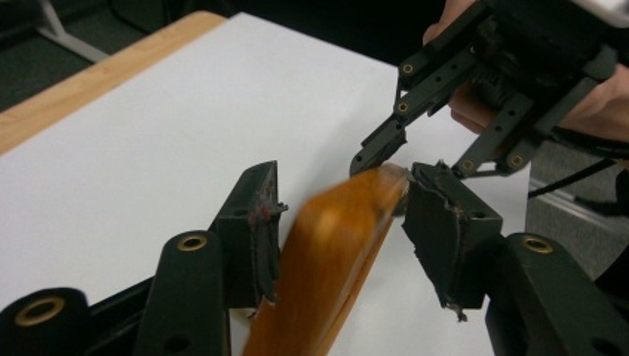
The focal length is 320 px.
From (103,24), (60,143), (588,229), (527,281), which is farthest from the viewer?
(103,24)

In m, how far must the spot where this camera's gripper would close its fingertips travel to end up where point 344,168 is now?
0.249

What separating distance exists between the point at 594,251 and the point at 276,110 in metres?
1.210

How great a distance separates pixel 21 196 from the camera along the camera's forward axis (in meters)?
0.293

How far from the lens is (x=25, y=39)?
1.466 metres

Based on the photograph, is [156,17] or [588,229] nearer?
[588,229]

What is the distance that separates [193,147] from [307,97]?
164 mm

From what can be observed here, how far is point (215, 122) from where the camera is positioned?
0.379m

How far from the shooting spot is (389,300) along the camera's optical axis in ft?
0.892

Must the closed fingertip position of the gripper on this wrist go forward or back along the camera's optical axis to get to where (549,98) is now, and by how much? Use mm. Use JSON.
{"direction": "forward", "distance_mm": 45}

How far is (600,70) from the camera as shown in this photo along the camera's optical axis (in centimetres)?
14.6

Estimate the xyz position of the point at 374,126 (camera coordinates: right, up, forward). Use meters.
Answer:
(0.078, 0.064, 0.409)

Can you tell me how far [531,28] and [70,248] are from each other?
0.350 m

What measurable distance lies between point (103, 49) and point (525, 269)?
1803 millimetres

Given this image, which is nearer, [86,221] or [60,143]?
[86,221]

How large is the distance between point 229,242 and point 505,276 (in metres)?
0.060

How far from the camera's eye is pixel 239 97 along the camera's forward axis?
0.412 m

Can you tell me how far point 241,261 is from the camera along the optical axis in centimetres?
7.5

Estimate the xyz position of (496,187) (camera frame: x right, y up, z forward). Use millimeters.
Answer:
(210, -12, 365)

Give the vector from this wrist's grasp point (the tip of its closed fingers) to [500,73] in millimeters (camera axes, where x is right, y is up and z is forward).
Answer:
(88, 61, 55)

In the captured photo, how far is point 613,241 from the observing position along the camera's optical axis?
1079 millimetres

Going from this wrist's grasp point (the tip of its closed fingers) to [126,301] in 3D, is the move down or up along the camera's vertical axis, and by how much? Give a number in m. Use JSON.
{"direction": "down", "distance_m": 0.018}

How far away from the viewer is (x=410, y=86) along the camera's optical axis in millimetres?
188

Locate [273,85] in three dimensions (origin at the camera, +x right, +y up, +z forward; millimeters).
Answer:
(-53, 125, 436)

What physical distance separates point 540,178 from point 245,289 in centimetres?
145.3

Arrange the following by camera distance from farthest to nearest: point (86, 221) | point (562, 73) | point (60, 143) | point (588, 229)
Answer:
1. point (588, 229)
2. point (60, 143)
3. point (86, 221)
4. point (562, 73)

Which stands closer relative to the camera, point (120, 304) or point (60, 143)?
point (120, 304)
